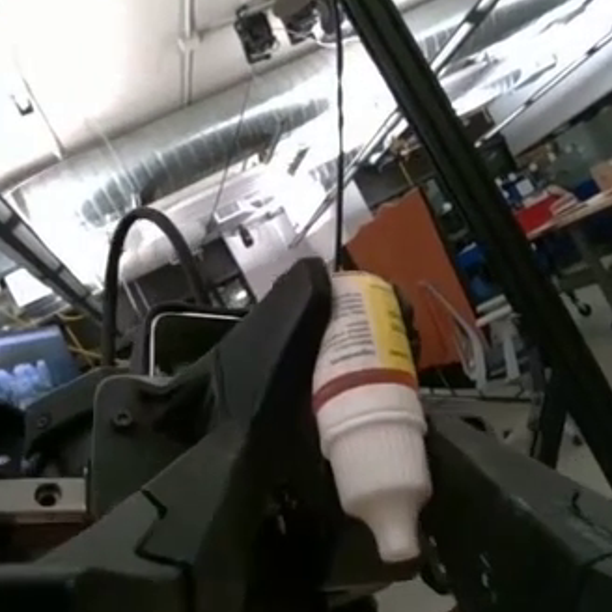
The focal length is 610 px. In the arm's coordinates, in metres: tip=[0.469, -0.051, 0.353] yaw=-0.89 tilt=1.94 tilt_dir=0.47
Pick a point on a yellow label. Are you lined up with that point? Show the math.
Yellow label: pixel (392, 334)
Spot straight below the gripper: (333, 430)
Gap right in the image ≈ 0.017 m
Gap up in the image ≈ -0.010 m, ignoring height (the point only appears above the landing spot because of the viewpoint)
Image right, in the arm's axes = (cos(yaw), sin(yaw)) = (cos(-0.89), sin(-0.89)) = (0.629, -0.777)
Image up, in the arm's axes = (-sin(yaw), cos(yaw)) = (0.777, 0.629)
Move = gap right × image right + gap up × image up = 0.017 × (0.629, -0.777) + (-0.010) × (0.777, 0.629) = (0.003, -0.019) m
Target = tip + move = (0.469, -0.051) + (0.003, -0.019) = (0.472, -0.070) m
Length of the move = √(0.003² + (-0.019)²) = 0.019 m
Lined up (within 0.02 m)? 0.019 < 0.02, so yes
